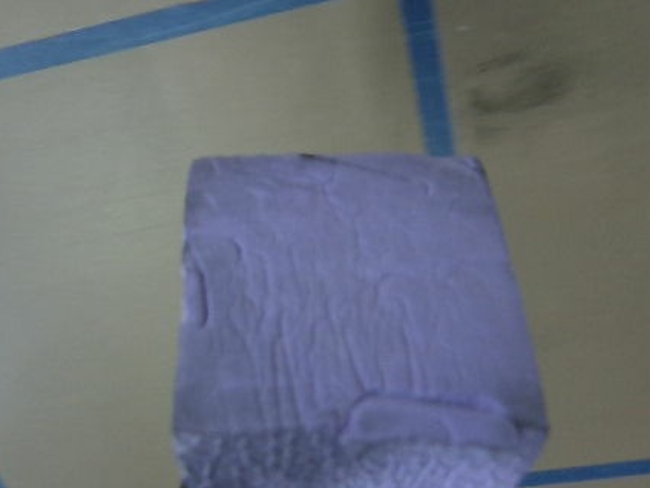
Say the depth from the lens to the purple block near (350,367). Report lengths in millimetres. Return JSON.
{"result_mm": 117}
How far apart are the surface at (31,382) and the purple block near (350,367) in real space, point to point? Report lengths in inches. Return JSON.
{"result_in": 9.6}
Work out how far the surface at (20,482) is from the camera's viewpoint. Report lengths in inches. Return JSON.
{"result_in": 13.8}
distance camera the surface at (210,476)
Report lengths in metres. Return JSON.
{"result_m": 0.116}
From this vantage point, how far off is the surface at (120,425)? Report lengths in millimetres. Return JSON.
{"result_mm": 327}
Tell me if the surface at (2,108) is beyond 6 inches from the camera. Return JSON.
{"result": true}
